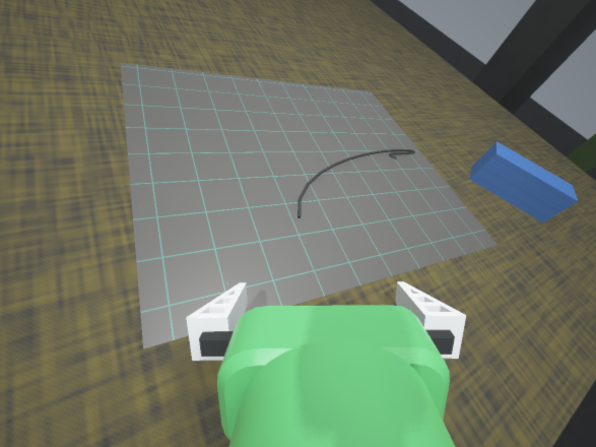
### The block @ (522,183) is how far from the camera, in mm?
Around 409 millimetres.

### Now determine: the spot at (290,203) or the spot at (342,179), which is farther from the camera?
The spot at (342,179).

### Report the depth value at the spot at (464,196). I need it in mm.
Around 408 millimetres.

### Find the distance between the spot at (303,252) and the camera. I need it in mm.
Around 266 millimetres.

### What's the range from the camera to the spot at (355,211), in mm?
Around 320 millimetres.

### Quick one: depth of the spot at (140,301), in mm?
Around 203 millimetres.

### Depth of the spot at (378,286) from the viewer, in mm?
Around 268 millimetres.

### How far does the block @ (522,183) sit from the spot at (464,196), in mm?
Around 92 millimetres.

